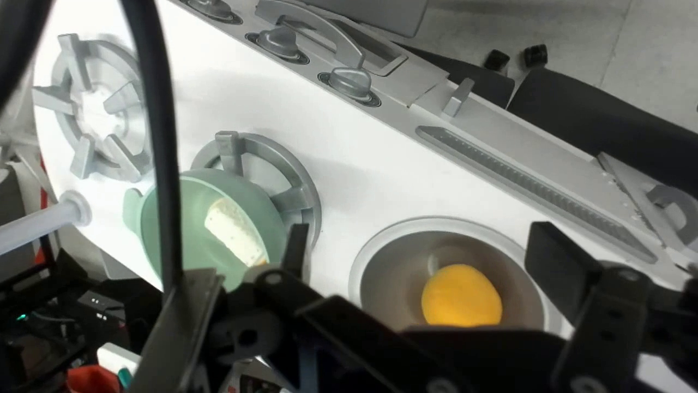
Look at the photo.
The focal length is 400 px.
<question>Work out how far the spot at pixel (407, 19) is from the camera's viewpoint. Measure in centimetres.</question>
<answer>Approximately 48.0cm.</answer>
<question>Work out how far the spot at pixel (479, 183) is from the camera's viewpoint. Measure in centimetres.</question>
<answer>Approximately 28.3cm.</answer>
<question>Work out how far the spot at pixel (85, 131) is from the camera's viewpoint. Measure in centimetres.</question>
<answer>Approximately 39.0cm.</answer>
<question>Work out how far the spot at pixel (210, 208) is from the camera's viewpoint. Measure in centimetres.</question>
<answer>Approximately 29.9cm.</answer>
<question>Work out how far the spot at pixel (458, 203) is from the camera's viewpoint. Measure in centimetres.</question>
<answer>Approximately 29.4cm.</answer>
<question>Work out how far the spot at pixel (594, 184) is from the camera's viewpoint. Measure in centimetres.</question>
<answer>Approximately 41.0cm.</answer>
